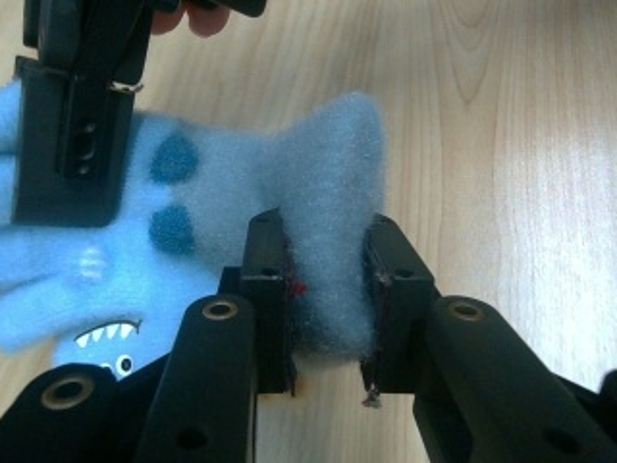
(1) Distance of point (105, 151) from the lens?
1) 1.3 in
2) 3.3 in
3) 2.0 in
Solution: 2)
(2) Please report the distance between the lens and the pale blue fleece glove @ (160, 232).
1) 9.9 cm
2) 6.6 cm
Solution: 1)
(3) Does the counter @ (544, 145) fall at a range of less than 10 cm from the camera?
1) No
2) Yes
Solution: 1)
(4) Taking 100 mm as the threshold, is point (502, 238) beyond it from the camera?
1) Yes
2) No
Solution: 1)
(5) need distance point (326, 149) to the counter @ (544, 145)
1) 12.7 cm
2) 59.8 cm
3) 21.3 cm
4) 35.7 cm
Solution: 1)
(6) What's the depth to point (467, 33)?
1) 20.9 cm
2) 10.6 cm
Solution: 1)
